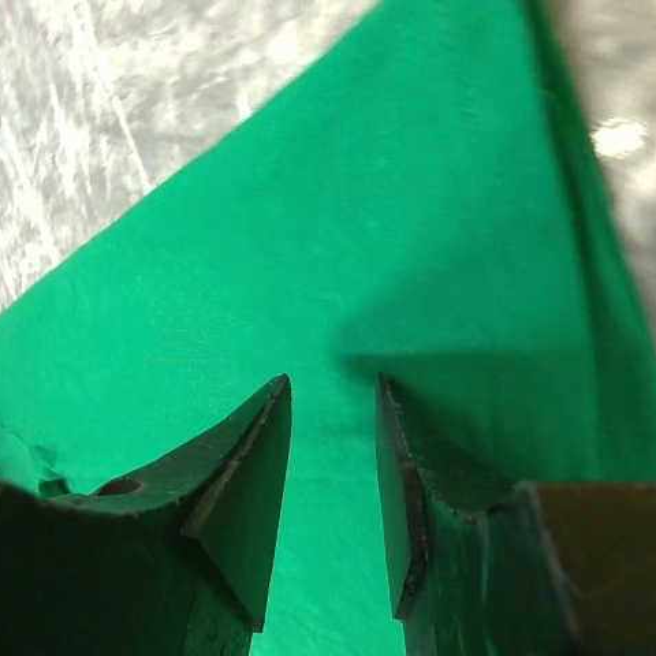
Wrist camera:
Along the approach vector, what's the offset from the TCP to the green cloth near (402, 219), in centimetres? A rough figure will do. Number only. 2
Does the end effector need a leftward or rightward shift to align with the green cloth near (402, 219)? right
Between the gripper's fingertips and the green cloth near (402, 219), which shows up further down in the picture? the gripper's fingertips
